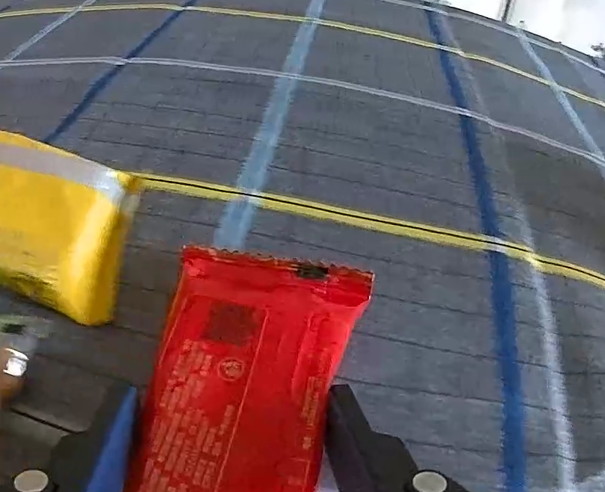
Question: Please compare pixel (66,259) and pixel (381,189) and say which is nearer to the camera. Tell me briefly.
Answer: Comparing pixel (66,259) and pixel (381,189), the smaller distance from the camera belongs to pixel (66,259).

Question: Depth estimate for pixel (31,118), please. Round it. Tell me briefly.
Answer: The distance from the camera to pixel (31,118) is 21 centimeters.

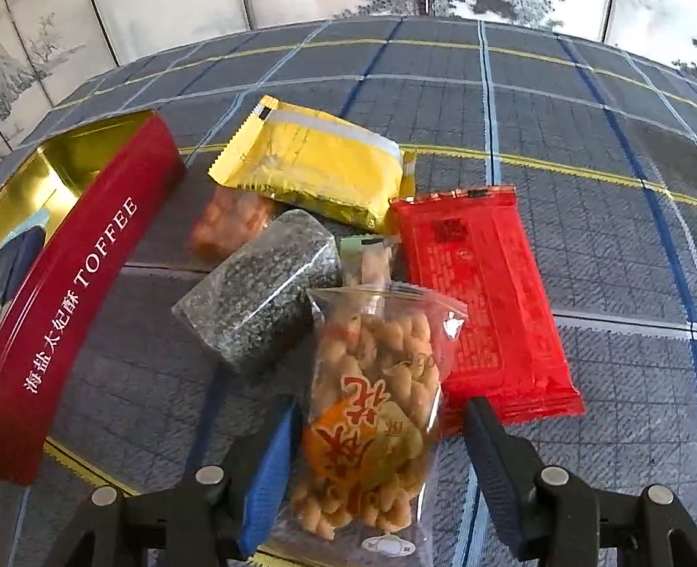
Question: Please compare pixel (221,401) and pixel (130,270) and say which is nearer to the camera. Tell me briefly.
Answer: Comparing pixel (221,401) and pixel (130,270), the smaller distance from the camera belongs to pixel (221,401).

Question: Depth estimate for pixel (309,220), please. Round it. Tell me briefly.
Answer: The distance from the camera to pixel (309,220) is 14 centimeters.

